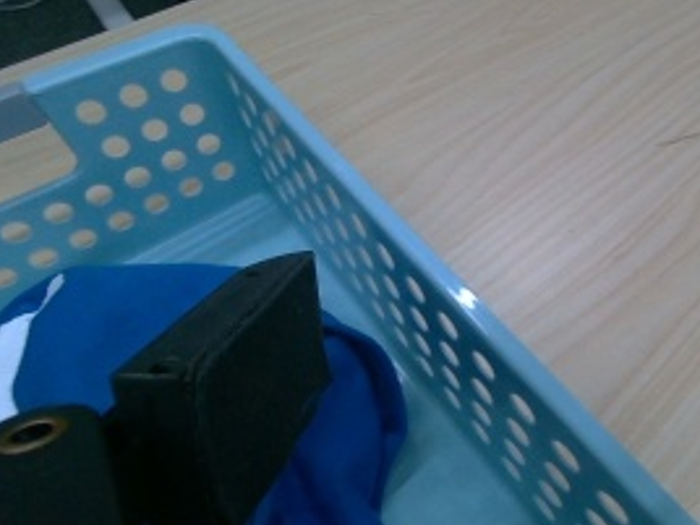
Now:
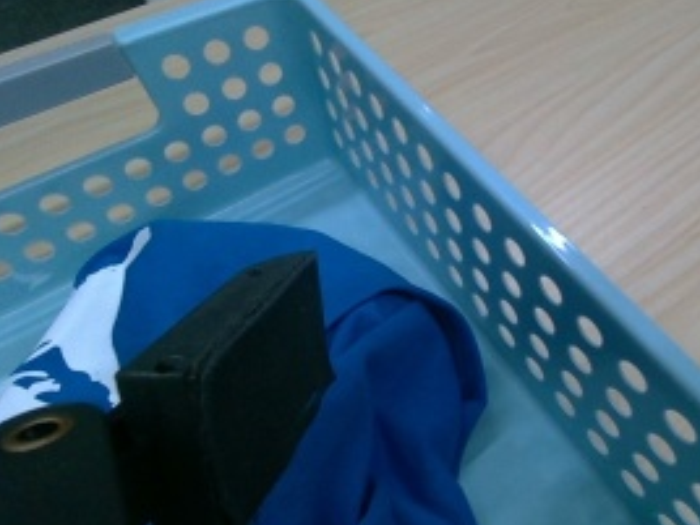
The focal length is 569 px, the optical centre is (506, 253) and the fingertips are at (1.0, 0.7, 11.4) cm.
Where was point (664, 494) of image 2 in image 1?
[568, 519]
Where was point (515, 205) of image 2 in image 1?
[411, 245]
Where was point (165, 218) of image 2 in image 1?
[82, 263]
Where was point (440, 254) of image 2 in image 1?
[362, 287]
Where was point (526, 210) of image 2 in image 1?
[423, 249]
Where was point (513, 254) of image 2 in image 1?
[415, 291]
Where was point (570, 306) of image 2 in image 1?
[466, 343]
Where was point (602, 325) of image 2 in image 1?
[492, 361]
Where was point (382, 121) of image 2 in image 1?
[296, 161]
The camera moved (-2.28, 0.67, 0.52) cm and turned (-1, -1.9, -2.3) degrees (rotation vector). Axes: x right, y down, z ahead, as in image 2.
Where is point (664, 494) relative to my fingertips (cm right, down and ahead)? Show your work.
Same point in image 1: (568, 519)
Lens distortion: small
With the camera's turn undone = (568, 519) rotated by (1, 1.9, 2.3) degrees = (576, 511)
Disparity in x = 576 - 664 = -88 px
Pixels from centre = 576 - 506 = 70 px
Depth = (focal length · move right - pixels from centre · move ahead) / disparity = (569 · (-2.28) - 70 · 0.52) / (-88) = (-1297.32 - 36.4) / (-88) = -1333.72 / (-88) = 15.2 cm
Right of the camera = (x - centre x) · depth / focal length = (664 - 506) · 15.2 / 569 = 4.2 cm
Down from the camera = (y - centre y) · depth / focal length = (494 - 253) · 15.2 / 569 = 6.4 cm
From the fingertips = (right, down, depth) - fingertips = (4.2, 6.4, 15.2) - (1.0, 0.7, 11.4) = (3.2, 5.7, 3.8) cm
If I closed now, would that point be between the fingertips? no
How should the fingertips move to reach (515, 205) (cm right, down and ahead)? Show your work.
Same point in image 1: (411, 245)
Lens distortion: small
With the camera's turn undone = (411, 245) rotated by (1, 1.9, 2.3) degrees = (431, 232)
Disparity in x = 431 - 515 = -84 px
Pixels from centre = 431 - 506 = -75 px
Depth = (focal length · move right - pixels from centre · move ahead) / disparity = (569 · (-2.28) - (-75) · 0.52) / (-84) = (-1297.32 - (-39)) / (-84) = -1258.32 / (-84) = 15.0 cm
Right of the camera = (x - centre x) · depth / focal length = (515 - 506) · 15.0 / 569 = 0.2 cm
Down from the camera = (y - centre y) · depth / focal length = (205 - 253) · 15.0 / 569 = -1.3 cm
From the fingertips = (right, down, depth) - fingertips = (0.2, -1.3, 15.0) - (1.0, 0.7, 11.4) = (-0.8, -2.0, 3.6) cm
If I closed now, would that point be between the fingertips? no
